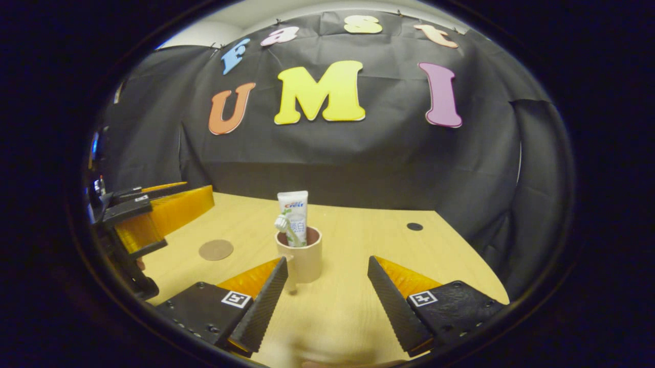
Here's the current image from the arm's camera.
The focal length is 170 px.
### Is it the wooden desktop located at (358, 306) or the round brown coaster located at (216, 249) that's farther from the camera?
round brown coaster

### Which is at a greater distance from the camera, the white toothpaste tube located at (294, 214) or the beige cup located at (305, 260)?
white toothpaste tube

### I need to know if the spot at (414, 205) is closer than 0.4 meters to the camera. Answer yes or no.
No

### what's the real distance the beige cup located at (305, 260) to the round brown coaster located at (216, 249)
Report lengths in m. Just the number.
0.262

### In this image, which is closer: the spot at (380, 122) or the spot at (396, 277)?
spot at (396, 277)

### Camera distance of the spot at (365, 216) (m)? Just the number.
0.537

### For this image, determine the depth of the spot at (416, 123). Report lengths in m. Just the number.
0.458

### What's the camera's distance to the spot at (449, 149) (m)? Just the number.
0.455

